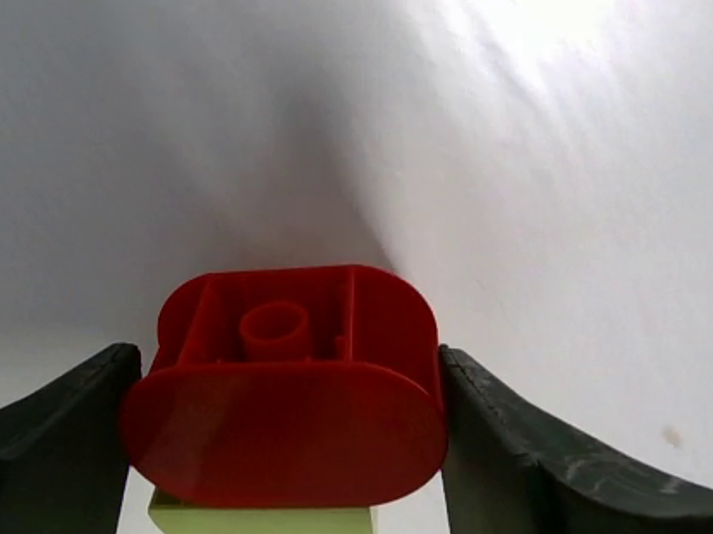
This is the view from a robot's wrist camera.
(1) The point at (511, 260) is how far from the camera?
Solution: approximately 0.165 m
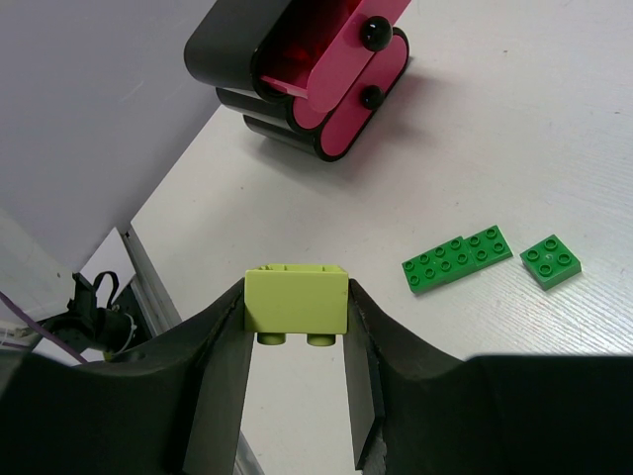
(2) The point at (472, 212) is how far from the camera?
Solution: approximately 0.388 m
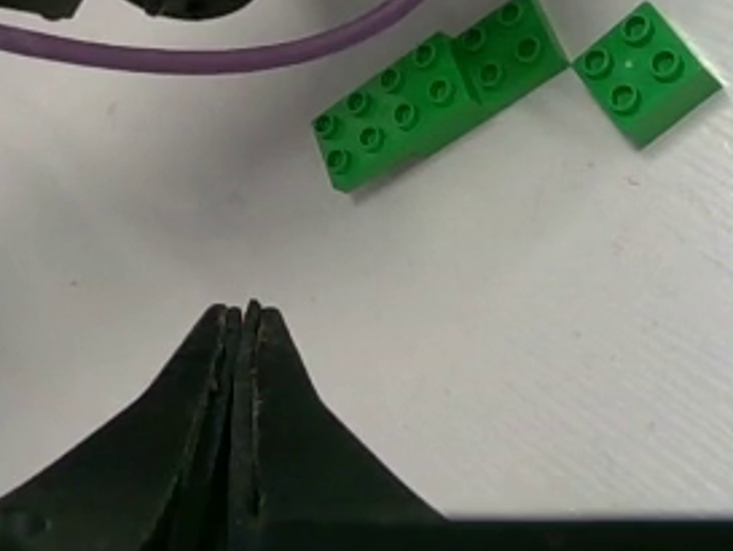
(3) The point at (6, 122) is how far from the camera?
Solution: approximately 0.554 m
